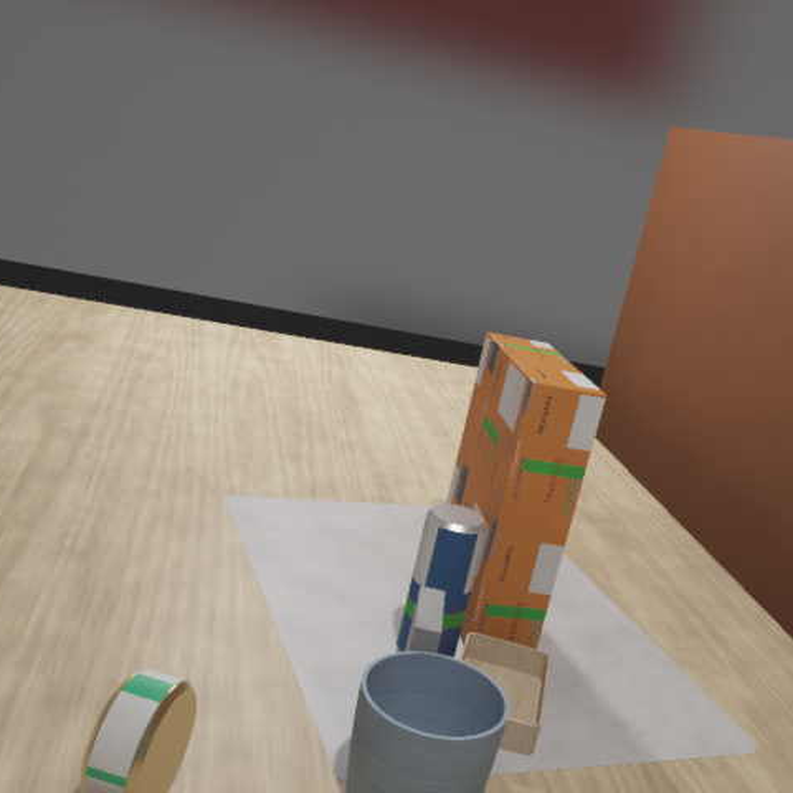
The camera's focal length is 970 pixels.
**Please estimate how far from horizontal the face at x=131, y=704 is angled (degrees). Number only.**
26

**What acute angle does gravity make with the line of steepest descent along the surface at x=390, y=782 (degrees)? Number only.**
4

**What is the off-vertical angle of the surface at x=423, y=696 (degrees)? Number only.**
3

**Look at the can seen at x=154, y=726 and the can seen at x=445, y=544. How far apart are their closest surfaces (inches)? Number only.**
9

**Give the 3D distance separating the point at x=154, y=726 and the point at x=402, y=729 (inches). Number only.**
6

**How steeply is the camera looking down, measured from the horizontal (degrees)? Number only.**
15

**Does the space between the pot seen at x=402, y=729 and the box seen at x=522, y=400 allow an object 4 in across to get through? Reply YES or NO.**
YES

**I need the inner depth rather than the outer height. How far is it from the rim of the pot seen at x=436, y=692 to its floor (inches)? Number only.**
3

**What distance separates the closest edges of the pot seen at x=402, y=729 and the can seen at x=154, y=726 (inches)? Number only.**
4

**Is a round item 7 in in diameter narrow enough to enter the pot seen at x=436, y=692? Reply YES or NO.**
NO

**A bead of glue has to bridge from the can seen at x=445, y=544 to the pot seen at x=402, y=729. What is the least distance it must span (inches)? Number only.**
5

